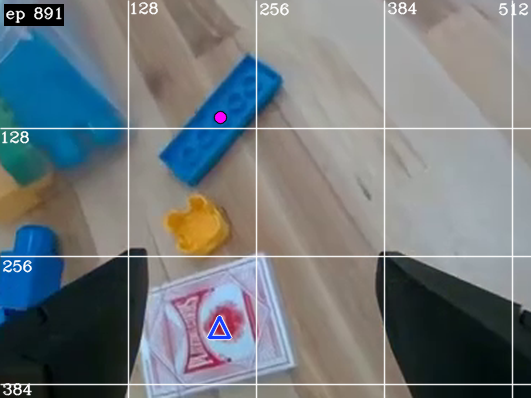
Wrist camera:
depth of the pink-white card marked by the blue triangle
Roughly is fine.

around 0.27 metres

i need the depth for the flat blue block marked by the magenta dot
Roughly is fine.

around 0.32 metres

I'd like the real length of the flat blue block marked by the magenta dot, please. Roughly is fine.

around 0.10 metres

